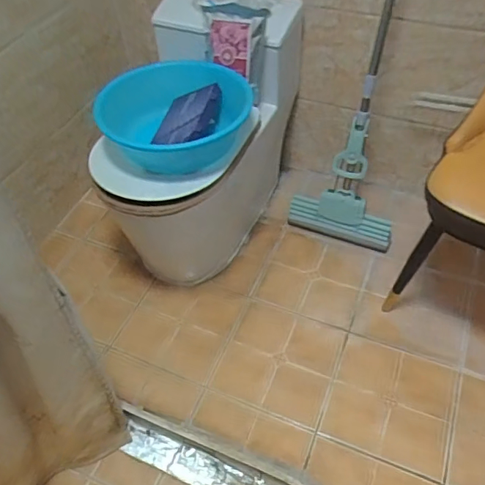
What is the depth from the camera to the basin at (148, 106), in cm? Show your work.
Edges: (92, 112), (251, 112)
Actual size parallel to the image plane ≈ 38.1 cm
Apparent size = 251 - 92 = 159 px
Focal length ≈ 470 px
Depth = focal length * actual size / apparent size = 470 * 38.1 / 159 = 112.6 cm
